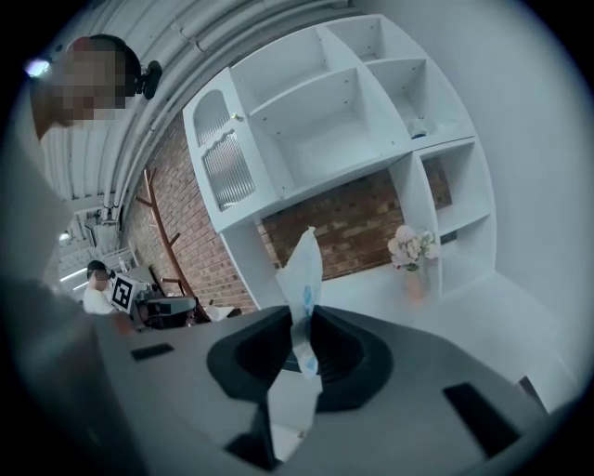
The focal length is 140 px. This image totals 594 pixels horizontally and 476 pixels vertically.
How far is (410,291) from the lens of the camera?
0.433m

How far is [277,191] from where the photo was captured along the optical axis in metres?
0.404

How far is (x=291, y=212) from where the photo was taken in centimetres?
73.7

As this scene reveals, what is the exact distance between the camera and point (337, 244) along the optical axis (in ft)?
2.370

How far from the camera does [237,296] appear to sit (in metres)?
1.017

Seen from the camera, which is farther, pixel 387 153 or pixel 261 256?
pixel 261 256

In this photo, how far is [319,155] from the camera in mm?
563

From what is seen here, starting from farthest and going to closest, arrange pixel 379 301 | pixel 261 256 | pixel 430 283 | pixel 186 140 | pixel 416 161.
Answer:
pixel 186 140 → pixel 261 256 → pixel 379 301 → pixel 430 283 → pixel 416 161

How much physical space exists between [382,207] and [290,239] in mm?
510

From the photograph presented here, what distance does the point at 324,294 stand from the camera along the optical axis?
670mm

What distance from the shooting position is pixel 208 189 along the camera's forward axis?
45.5cm

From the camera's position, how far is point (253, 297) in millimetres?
551

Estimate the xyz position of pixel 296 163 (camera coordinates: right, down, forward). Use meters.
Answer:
(-0.027, -0.339, 0.595)

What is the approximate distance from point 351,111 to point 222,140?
54.4 centimetres

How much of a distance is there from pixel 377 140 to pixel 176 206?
1485mm

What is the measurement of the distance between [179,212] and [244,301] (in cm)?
94.3

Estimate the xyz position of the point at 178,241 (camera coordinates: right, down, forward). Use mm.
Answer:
(-1166, 33, 1071)

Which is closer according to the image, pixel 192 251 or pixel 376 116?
pixel 376 116

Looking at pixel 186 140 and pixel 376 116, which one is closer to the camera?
pixel 376 116

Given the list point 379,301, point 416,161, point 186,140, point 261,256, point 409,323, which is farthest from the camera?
point 186,140

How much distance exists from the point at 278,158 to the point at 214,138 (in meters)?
0.258

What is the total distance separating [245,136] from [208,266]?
1.048 m

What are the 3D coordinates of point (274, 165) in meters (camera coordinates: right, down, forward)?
(-0.098, -0.249, 0.452)
